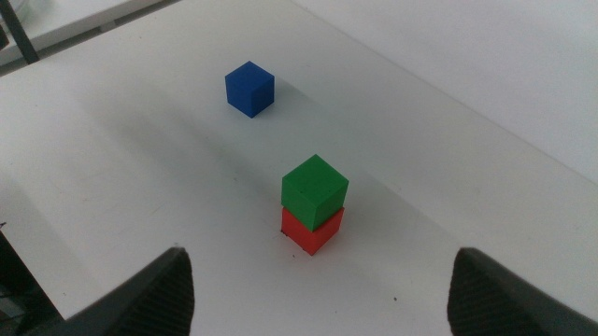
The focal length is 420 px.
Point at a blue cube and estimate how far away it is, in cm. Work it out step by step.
Pixel: (249, 80)
Edges: (229, 75), (271, 103)
Size in the image = sqrt((271 - 229)^2 + (103 - 75)^2) = 50 px
True size ≈ 7.5 cm
Depth = focal length * true size / size in the image = 420 * 7.5 / 50 = 63.0 cm
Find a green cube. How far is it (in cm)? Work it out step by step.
Pixel: (314, 185)
Edges: (291, 212), (334, 169)
Size in the image = sqrt((334 - 291)^2 + (212 - 169)^2) = 61 px
True size ≈ 6.7 cm
Depth = focal length * true size / size in the image = 420 * 6.7 / 61 = 46.1 cm
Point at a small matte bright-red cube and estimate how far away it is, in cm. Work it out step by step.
Pixel: (310, 239)
Edges: (282, 231), (336, 231)
Size in the image = 336 - 282 = 54 px
True size ≈ 6.5 cm
Depth = focal length * true size / size in the image = 420 * 6.5 / 54 = 50.6 cm
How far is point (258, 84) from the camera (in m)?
0.59
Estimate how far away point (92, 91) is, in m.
0.64
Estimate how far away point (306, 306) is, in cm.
46.0
